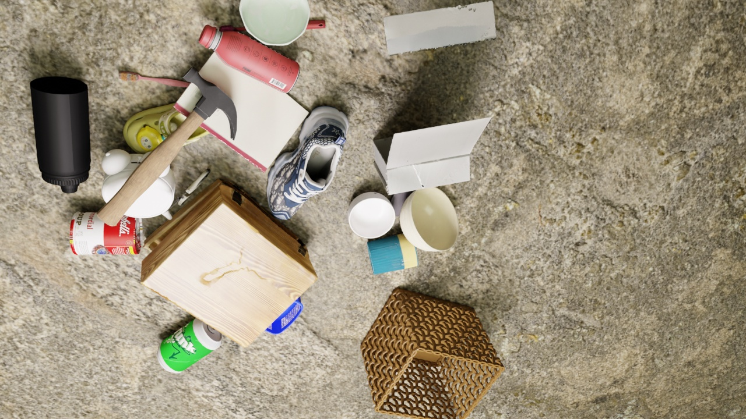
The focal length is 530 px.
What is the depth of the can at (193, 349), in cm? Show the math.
Opposite edges: (159, 364), (213, 328)
Actual span parallel to the image plane ~ 15.3 cm
Span in pixels = sqrt((213 - 159)**2 + (364 - 328)**2) = 65 px
Distance = focal length * actual span / span in pixels = 530 * 15.3 / 65 = 124.8 cm
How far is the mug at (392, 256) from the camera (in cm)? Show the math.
Opposite edges: (369, 258), (416, 249)
Actual span parallel to the image plane ~ 11.1 cm
Span in pixels = sqrt((416 - 369)**2 + (258 - 249)**2) = 48 px
Distance = focal length * actual span / span in pixels = 530 * 11.1 / 48 = 122.6 cm
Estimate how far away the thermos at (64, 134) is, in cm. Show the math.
Opposite edges: (58, 76), (65, 193)
Actual span parallel to the image plane ~ 21.0 cm
Span in pixels = sqrt((65 - 58)**2 + (193 - 76)**2) = 117 px
Distance = focal length * actual span / span in pixels = 530 * 21.0 / 117 = 95.1 cm
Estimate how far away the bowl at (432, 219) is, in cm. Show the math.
Opposite edges: (431, 187), (431, 251)
Actual span parallel to the image plane ~ 14.3 cm
Span in pixels = 251 - 187 = 64 px
Distance = focal length * actual span / span in pixels = 530 * 14.3 / 64 = 118.4 cm
